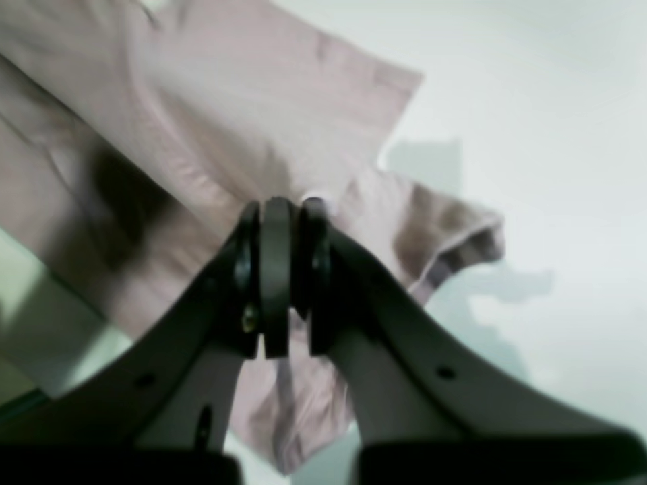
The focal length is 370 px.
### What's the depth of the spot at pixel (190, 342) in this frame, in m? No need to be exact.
0.07 m

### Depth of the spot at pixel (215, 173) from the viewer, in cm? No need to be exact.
21 cm

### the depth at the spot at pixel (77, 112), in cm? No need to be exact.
22 cm

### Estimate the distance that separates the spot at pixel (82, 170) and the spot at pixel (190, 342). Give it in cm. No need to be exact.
21 cm

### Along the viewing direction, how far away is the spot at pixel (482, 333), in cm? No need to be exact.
24 cm

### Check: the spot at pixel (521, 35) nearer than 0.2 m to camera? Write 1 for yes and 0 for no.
0

